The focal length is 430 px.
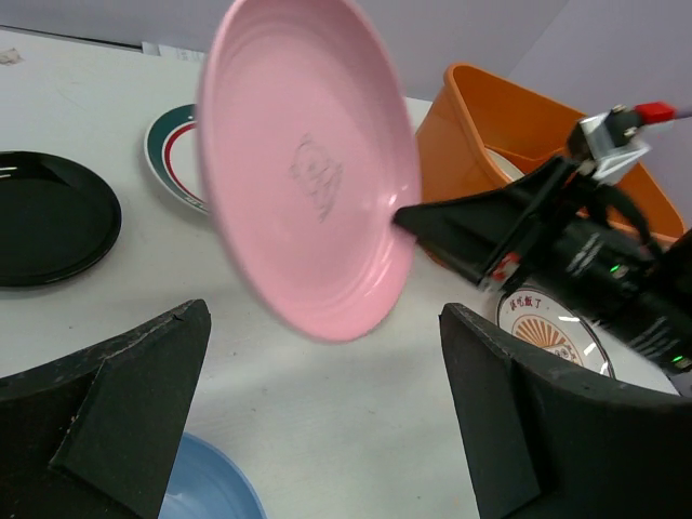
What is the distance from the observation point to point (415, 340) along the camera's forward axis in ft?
1.642

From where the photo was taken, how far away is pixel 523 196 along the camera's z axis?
28.3 cm

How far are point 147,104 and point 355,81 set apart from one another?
357mm

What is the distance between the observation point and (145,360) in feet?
0.336

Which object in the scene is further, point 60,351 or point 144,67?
point 144,67

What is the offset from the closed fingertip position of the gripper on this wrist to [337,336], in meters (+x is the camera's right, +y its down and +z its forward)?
(0.005, 0.024, 0.086)

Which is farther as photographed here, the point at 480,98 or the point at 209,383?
the point at 480,98

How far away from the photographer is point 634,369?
64.4 centimetres

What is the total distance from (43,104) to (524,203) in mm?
509

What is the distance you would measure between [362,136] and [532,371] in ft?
0.835

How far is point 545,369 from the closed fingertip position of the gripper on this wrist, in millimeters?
80

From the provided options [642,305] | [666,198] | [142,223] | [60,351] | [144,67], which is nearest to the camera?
[642,305]

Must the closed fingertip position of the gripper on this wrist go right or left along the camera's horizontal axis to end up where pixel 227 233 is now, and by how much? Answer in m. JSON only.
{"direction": "left", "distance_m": 0.038}

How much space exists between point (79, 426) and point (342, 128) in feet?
0.836

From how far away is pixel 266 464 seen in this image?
35.8 centimetres

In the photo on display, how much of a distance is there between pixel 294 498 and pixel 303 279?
21.8 cm

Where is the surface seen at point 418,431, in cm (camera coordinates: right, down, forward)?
(8.3, 17.3, 43.3)

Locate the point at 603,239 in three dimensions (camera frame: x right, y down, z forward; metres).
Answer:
(0.167, -0.015, 0.264)

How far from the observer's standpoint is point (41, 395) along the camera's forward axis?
68 mm

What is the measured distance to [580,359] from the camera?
0.599 metres

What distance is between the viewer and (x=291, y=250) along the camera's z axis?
0.239 metres

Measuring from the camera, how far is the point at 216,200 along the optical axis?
0.164 metres

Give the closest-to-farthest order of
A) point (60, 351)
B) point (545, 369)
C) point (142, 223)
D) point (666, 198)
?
point (545, 369) < point (60, 351) < point (142, 223) < point (666, 198)

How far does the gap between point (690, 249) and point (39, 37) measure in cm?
69.1

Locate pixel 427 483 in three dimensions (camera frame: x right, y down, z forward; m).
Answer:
(0.087, 0.212, 0.406)

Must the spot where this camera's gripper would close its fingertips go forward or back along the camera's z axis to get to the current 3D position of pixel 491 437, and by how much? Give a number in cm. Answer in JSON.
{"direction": "back", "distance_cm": 4.9}

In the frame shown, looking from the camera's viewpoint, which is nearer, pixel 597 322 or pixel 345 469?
pixel 597 322
